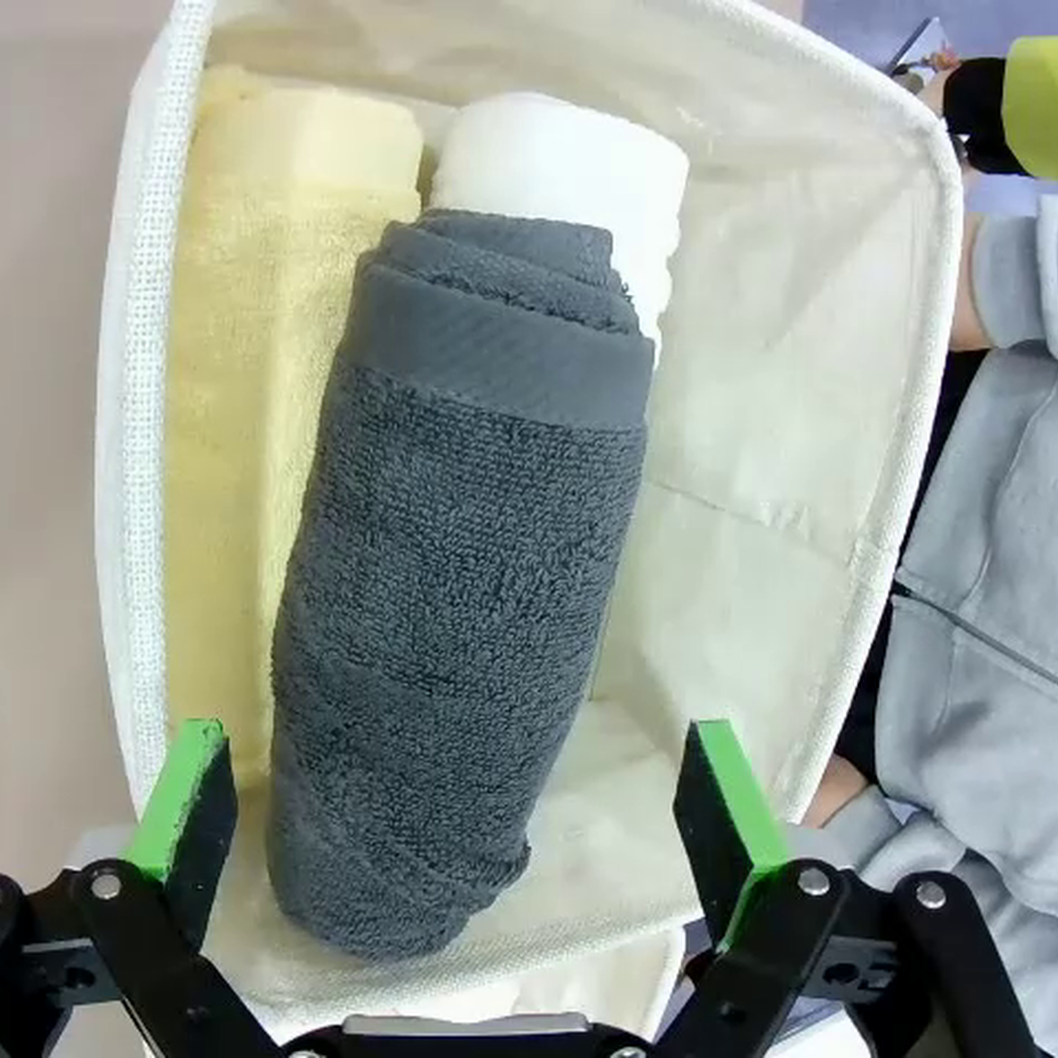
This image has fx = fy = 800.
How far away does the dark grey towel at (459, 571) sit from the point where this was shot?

17cm

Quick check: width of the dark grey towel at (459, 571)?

7cm

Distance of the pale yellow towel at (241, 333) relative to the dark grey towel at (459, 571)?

9cm

